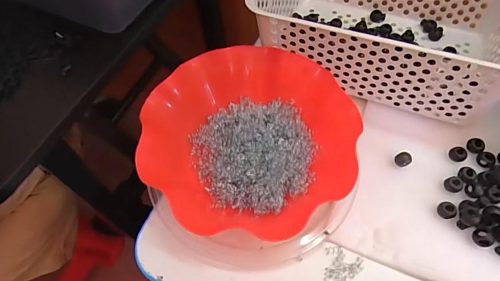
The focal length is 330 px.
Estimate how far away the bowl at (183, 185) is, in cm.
36.6
